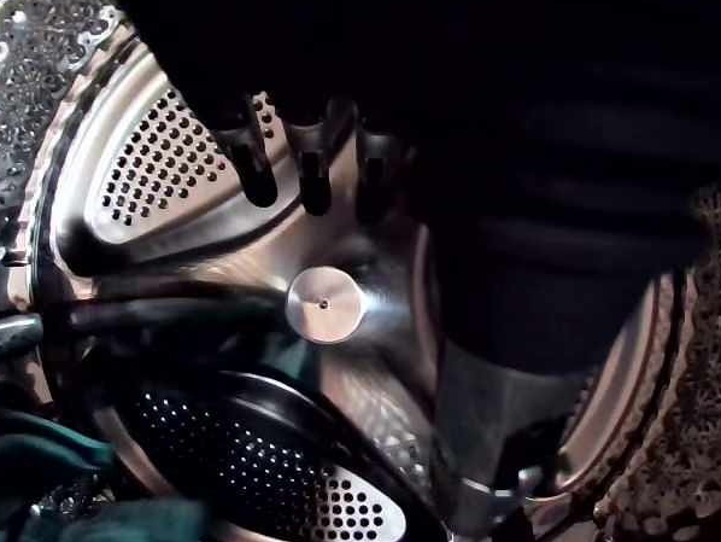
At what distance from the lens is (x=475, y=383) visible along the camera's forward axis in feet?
0.263

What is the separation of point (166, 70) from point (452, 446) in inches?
4.31

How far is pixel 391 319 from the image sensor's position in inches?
7.01

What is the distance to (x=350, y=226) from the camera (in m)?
0.186

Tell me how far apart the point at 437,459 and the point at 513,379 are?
0.132 feet

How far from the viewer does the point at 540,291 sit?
0.065 meters

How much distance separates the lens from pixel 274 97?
75 millimetres

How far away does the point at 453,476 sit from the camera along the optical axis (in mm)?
95

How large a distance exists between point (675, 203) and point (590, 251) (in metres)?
0.013

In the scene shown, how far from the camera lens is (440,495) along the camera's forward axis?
0.101 m

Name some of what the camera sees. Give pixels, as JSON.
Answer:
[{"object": "round hub", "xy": [324, 304]}]

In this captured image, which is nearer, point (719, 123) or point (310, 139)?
point (719, 123)

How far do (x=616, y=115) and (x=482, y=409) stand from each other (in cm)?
6.2

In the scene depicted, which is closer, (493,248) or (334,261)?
(493,248)

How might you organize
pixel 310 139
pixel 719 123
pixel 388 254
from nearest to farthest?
1. pixel 719 123
2. pixel 310 139
3. pixel 388 254

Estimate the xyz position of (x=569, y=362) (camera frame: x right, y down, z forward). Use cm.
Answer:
(4.2, 1.8, 7.2)

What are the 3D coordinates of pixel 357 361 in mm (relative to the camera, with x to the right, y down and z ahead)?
(-2, 46, 183)

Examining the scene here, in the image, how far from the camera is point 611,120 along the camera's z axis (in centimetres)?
4.9
